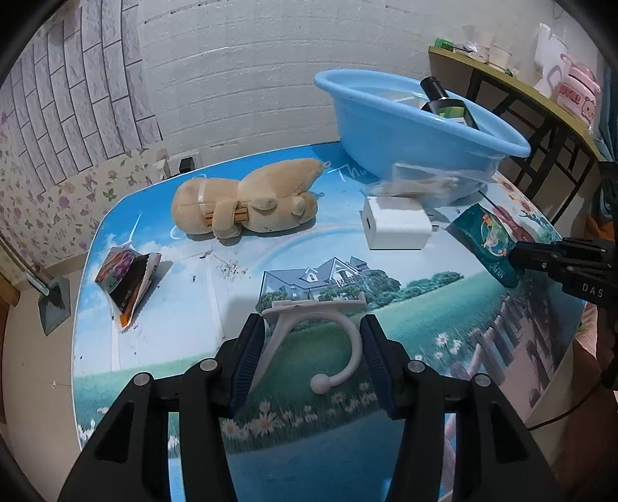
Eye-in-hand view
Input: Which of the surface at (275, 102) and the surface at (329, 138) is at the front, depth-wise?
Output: the surface at (275, 102)
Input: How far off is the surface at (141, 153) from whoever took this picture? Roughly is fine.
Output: roughly 0.56 m
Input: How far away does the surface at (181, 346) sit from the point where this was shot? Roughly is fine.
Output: roughly 0.12 m
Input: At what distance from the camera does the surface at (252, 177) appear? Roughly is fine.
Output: roughly 0.16 m
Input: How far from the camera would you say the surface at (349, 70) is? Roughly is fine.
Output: roughly 0.25 m
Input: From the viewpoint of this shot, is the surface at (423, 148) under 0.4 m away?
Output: yes
